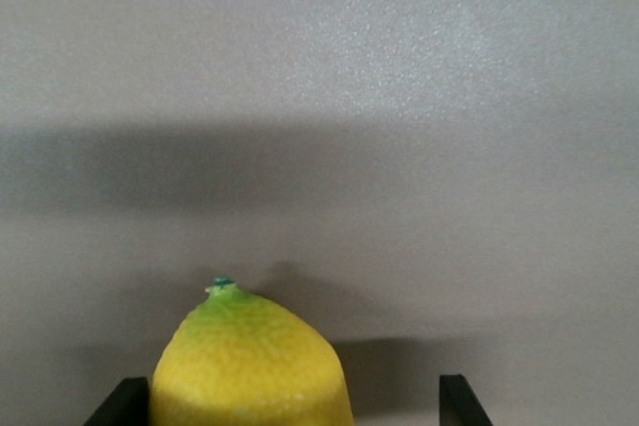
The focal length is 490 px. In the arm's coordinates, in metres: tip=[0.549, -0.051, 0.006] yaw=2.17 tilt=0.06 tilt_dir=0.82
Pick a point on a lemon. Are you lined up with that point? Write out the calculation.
Lemon: at (255, 407)
Where the gripper would land: (295, 383)
Offset right in the picture: about -0.008 m
Offset up in the picture: about 0.016 m, after correcting for the viewing angle (in raw pixels, the point is below the landing spot)
Picture right, in the arm's axes = (cos(yaw), sin(yaw)) = (cos(2.17), sin(2.17)) = (-0.564, 0.826)
Picture up, in the arm's axes = (-sin(yaw), cos(yaw)) = (-0.826, -0.564)
Move = offset right * picture right + offset up * picture up = -0.008 * (-0.564, 0.826) + 0.016 * (-0.826, -0.564) = (-0.009, -0.016) m
New position = tip + move = (0.549, -0.051) + (-0.009, -0.016) = (0.540, -0.067) m
Distance to move = sqrt((-0.009)^2 + (-0.016)^2) = 0.018 m
Lined up (within 0.02 m)? 0.018 < 0.02, so yes
